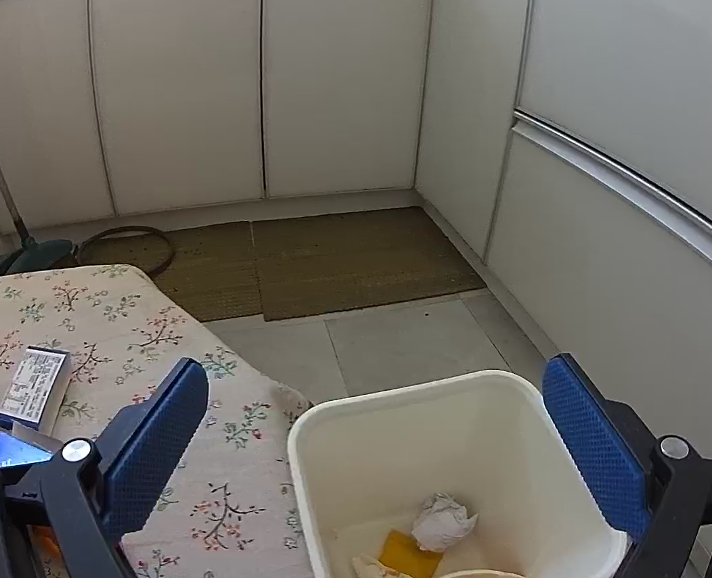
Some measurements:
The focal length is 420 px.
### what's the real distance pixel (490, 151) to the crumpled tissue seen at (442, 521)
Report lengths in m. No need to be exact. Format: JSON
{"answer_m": 0.63}

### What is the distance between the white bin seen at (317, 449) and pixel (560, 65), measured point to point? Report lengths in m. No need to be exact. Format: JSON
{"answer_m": 0.59}

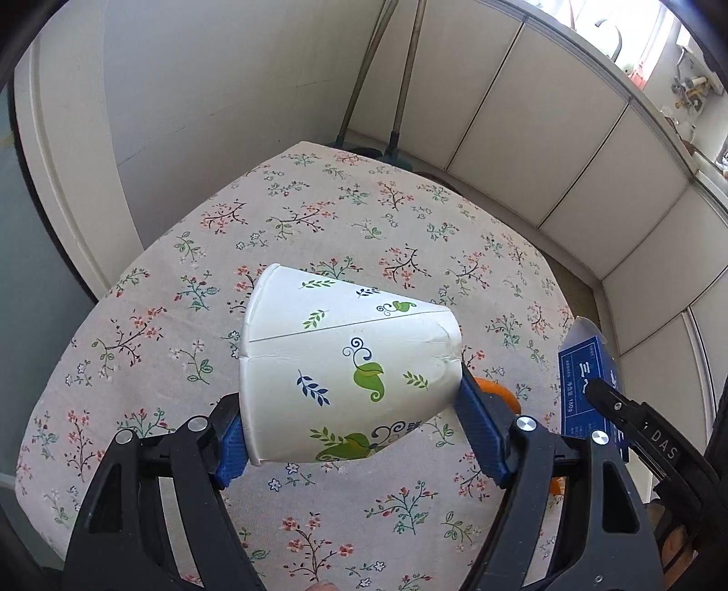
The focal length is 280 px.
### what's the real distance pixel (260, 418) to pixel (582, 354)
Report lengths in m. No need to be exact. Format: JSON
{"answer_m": 0.23}

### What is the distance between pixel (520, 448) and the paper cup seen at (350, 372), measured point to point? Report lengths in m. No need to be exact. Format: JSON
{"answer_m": 0.06}

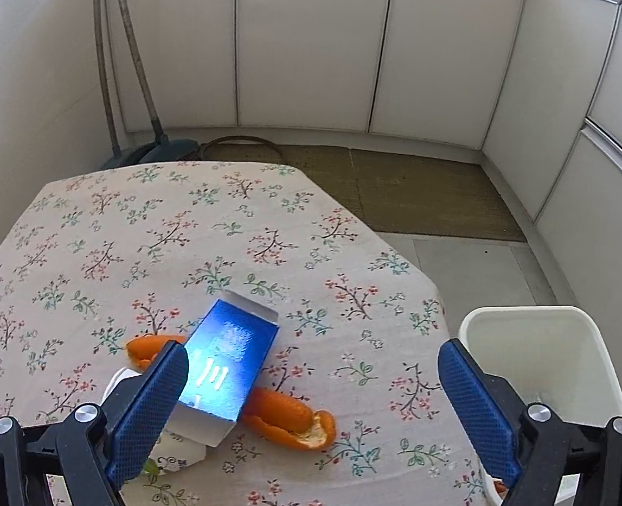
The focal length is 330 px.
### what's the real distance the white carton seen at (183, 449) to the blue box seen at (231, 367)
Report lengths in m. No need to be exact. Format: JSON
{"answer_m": 0.08}

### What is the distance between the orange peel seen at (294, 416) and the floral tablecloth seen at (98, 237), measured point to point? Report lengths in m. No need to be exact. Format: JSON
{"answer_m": 0.31}

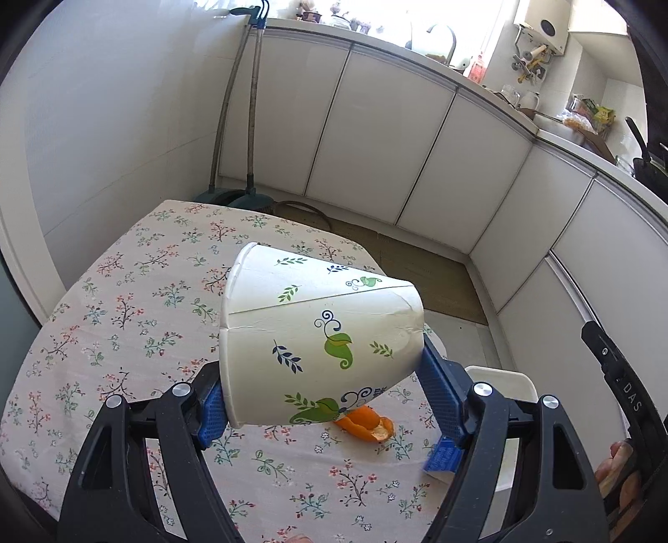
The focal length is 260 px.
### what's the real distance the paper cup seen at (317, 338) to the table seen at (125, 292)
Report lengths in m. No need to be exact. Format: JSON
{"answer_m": 0.35}

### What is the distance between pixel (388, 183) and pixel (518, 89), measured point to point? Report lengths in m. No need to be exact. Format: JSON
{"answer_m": 1.13}

